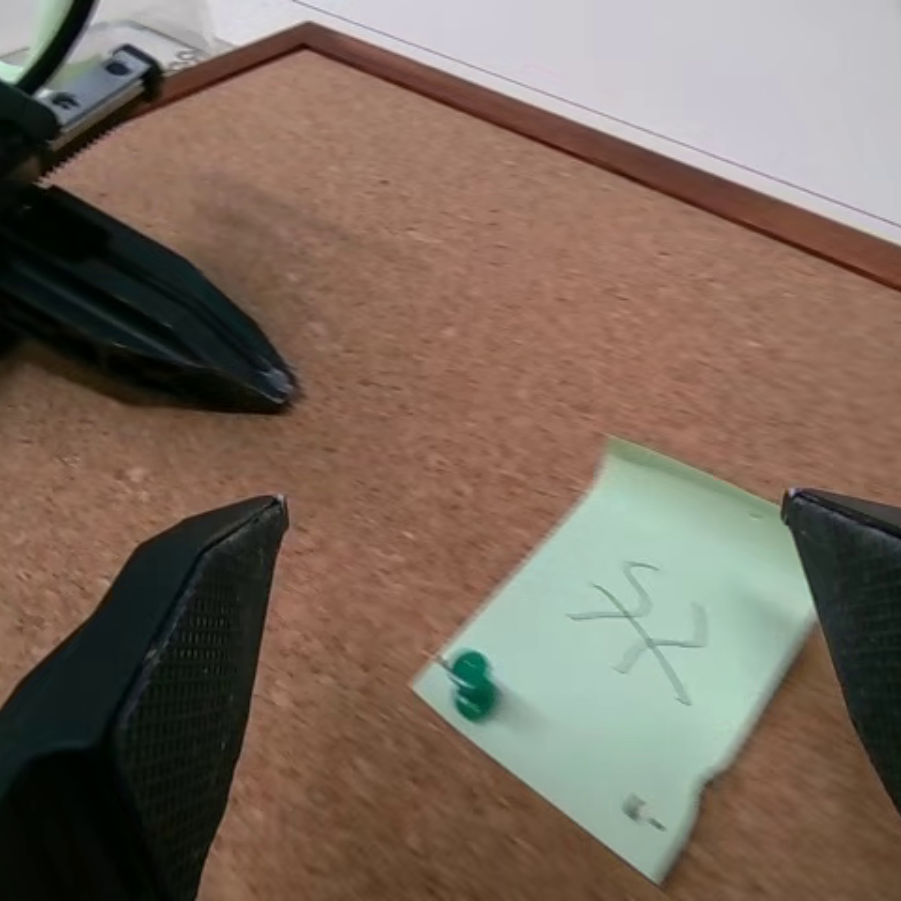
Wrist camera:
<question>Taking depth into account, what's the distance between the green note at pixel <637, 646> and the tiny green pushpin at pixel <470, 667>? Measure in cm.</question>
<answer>3.3</answer>
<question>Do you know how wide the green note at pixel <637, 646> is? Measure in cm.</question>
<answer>5.0</answer>
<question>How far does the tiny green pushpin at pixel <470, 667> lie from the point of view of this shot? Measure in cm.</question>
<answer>12.7</answer>
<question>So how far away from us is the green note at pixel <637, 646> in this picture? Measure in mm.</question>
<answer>138</answer>
